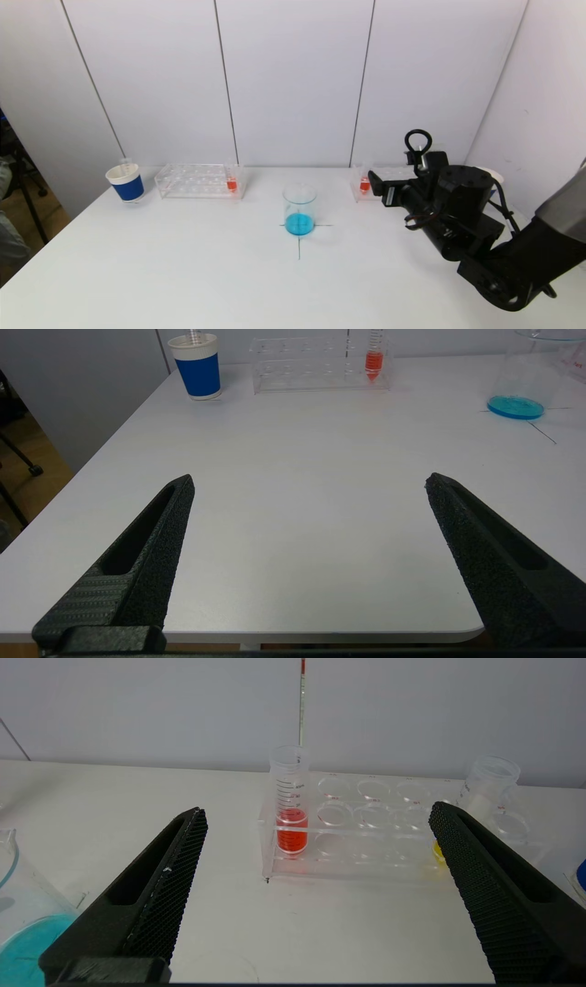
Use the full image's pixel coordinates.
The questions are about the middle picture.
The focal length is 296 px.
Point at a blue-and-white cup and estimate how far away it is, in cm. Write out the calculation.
Location: (197, 365)
Endpoints: (179, 372), (218, 356)
Size in the image = sqrt((218 - 179)^2 + (372 - 356)^2) = 42 px
Actual size: about 6.9 cm
Depth = focal length * actual size / size in the image = 296 * 6.9 / 42 = 48.6 cm
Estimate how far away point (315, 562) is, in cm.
25.7
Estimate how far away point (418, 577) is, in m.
0.241
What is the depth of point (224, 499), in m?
0.325
